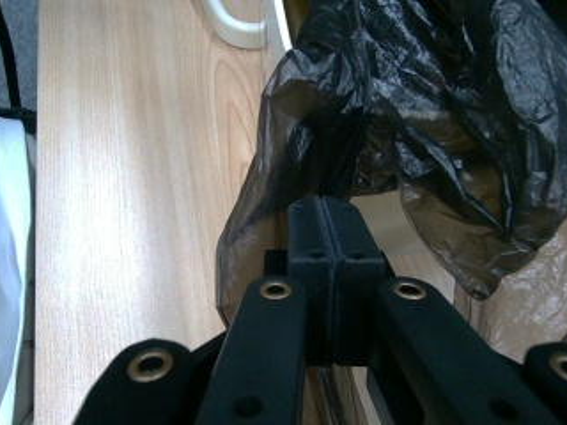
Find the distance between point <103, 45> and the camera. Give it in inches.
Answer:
10.9 inches.
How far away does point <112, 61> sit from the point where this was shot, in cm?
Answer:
27.2 centimetres.
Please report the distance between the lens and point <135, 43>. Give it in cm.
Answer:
28.1 centimetres.
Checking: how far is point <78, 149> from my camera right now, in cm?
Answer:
24.1 centimetres.
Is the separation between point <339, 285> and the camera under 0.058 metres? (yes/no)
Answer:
No.
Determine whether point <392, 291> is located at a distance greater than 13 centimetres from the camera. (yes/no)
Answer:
No.
